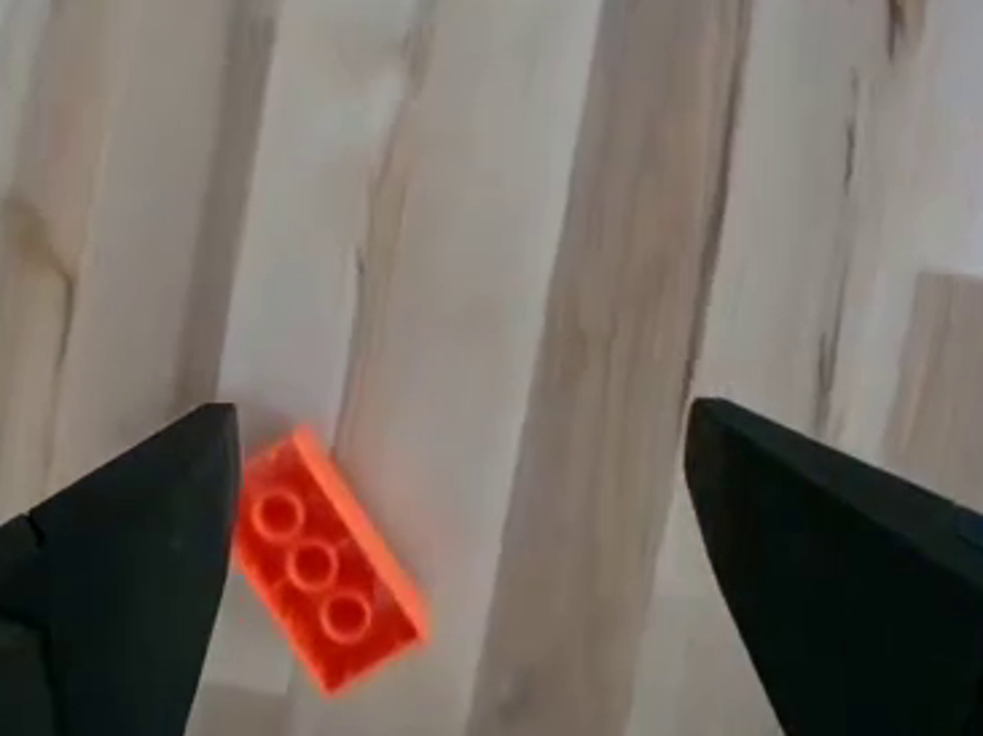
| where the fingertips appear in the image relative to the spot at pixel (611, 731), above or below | Above. |
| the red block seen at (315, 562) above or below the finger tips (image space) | Below. |
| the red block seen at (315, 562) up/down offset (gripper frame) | 3.7 in down. |
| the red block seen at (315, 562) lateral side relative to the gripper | Left. |
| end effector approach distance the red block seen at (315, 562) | 3.7 in. |
